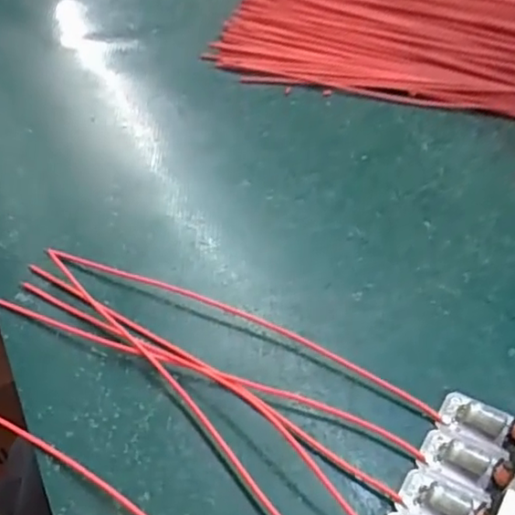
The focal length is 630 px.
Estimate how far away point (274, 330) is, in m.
0.204
